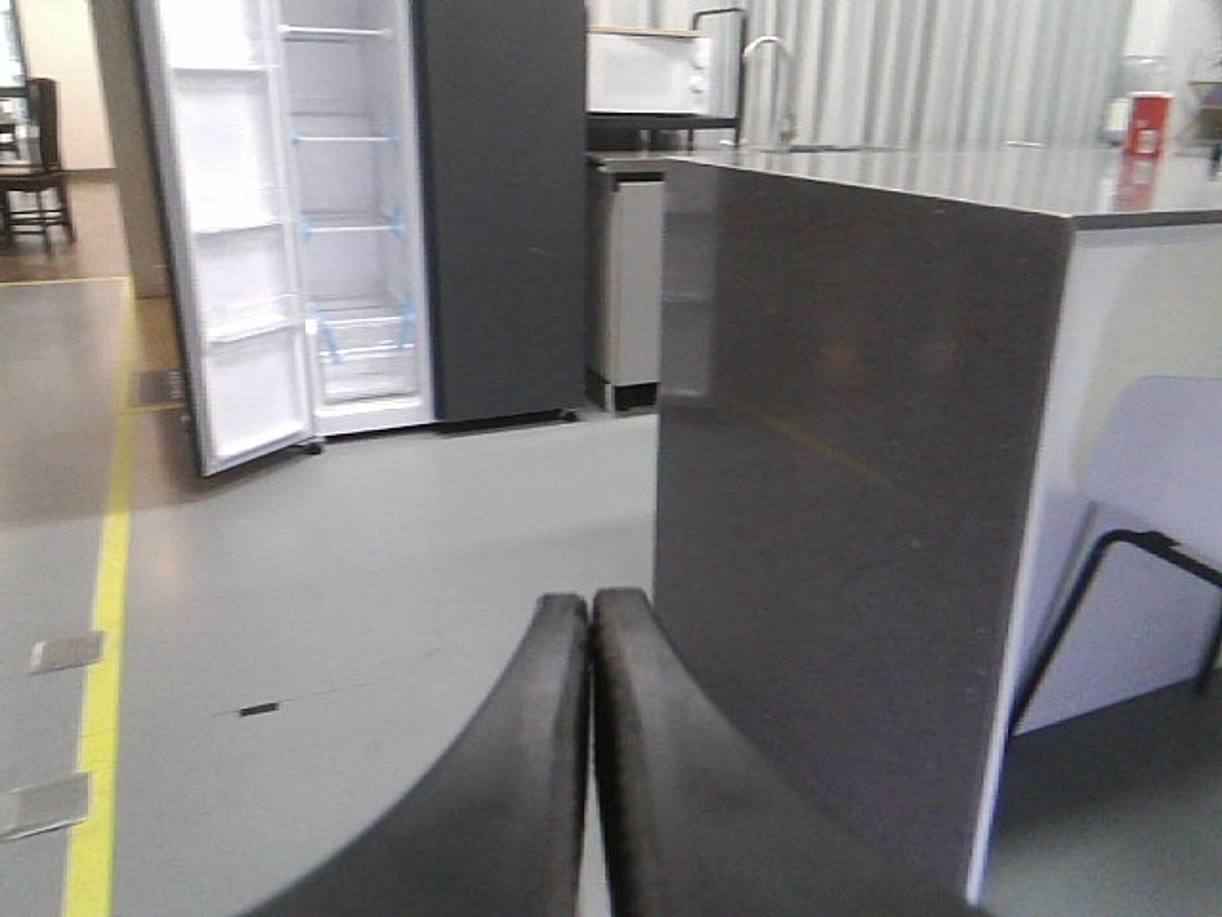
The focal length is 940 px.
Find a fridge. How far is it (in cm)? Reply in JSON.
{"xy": [367, 161], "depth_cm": 312.6}
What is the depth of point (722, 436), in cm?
148.9
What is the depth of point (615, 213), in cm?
295.2
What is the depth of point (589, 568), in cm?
211.5
